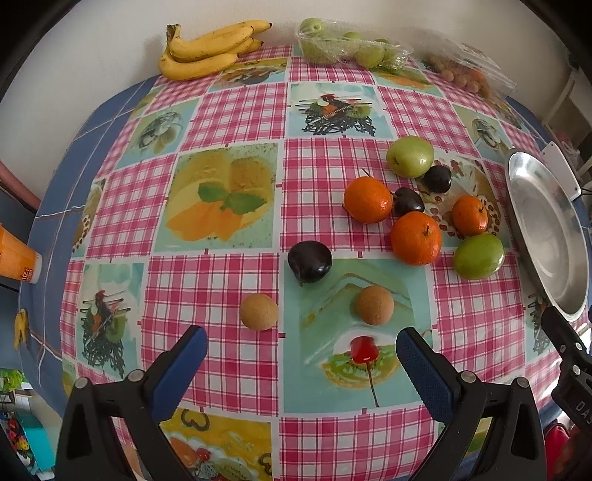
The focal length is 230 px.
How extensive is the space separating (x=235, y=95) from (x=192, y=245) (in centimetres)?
22.4

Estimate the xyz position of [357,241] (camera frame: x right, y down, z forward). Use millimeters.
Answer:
(45, -15, 177)

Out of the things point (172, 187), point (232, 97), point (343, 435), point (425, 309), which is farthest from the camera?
point (232, 97)

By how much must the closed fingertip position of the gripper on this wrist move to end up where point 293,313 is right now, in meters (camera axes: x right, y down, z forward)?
(-0.004, 0.003, 0.032)

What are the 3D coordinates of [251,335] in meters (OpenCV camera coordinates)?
(-0.036, 0.055, 0.158)

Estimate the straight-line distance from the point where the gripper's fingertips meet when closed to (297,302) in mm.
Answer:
34

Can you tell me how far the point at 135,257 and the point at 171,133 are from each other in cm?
17.4

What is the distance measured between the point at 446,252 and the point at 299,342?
0.146 meters

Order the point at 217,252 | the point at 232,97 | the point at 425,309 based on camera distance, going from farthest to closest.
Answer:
the point at 232,97 → the point at 217,252 → the point at 425,309

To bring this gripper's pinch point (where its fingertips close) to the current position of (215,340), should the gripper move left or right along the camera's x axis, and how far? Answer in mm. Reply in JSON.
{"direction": "left", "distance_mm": 64}

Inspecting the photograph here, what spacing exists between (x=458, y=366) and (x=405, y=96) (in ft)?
1.097

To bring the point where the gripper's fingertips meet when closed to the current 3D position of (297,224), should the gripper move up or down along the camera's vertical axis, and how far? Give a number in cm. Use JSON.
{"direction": "up", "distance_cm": 6.4}

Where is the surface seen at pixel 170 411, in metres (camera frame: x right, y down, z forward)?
(-0.048, 0.056, 0.060)

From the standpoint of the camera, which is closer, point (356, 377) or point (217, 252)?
point (356, 377)

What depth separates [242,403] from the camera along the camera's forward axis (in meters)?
0.141

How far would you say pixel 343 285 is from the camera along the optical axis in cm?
16.6

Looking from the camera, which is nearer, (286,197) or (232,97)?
(286,197)

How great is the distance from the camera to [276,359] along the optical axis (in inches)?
5.98

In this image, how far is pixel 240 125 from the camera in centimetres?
22.4

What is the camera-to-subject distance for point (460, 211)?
158mm

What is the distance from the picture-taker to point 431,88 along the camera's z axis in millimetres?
244

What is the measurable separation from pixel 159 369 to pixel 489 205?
306 mm

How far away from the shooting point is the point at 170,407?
0.061m

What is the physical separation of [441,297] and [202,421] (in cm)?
21.8

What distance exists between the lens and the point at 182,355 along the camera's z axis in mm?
78

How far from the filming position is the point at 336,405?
0.456 ft

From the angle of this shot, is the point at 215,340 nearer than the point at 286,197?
Yes
